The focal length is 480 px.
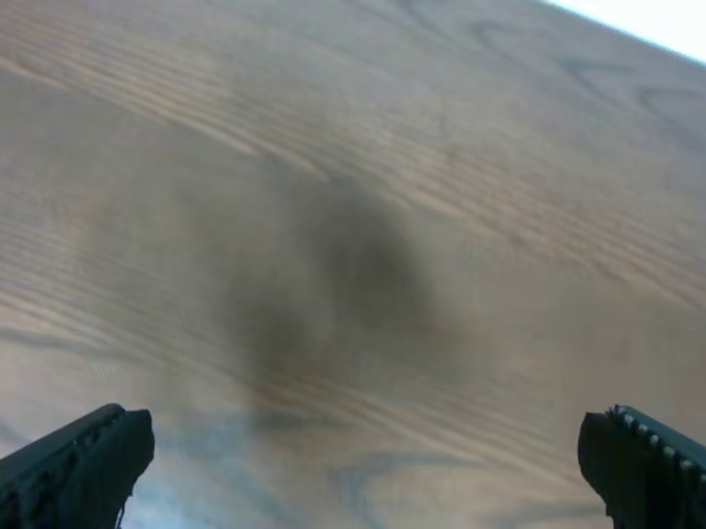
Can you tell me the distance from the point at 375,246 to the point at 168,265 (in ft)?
0.503

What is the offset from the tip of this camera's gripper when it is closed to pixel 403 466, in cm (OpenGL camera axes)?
(3.1, -10.1, -22.0)

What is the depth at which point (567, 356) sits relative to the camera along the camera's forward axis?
1.213 ft

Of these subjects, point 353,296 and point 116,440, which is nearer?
point 116,440

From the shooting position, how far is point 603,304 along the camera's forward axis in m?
0.395

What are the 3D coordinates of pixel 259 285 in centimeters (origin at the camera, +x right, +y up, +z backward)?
(-6.7, -1.5, -34.7)

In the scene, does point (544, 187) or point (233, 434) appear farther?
point (544, 187)

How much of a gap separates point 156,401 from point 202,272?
91 millimetres

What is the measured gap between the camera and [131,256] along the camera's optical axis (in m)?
0.339

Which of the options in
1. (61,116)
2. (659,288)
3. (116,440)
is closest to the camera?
(116,440)

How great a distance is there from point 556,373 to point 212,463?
0.839 ft

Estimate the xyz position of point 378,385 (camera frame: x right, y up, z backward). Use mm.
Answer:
(18, -85, -334)

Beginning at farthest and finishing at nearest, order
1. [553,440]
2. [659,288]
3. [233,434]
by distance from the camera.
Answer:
[659,288] → [553,440] → [233,434]

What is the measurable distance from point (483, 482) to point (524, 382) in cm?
8.0

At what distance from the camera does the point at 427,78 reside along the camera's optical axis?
1.517ft

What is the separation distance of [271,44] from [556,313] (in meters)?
0.348

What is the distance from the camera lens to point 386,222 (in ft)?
1.275

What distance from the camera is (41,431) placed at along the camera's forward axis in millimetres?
286

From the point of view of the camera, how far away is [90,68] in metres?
0.395

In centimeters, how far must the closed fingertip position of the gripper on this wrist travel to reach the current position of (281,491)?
23.3

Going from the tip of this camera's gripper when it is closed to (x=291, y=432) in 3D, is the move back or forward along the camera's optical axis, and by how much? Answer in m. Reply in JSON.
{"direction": "forward", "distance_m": 0.216}

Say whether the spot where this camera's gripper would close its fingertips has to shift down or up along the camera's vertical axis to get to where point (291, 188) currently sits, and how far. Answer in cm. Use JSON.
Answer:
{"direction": "up", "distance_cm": 9.4}

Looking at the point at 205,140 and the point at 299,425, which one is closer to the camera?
the point at 299,425

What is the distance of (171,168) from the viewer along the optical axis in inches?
14.65

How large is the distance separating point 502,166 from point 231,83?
253 mm

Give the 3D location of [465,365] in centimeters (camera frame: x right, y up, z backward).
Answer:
(8.4, -7.5, -35.2)

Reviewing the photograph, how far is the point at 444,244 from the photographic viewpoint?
1.281 feet
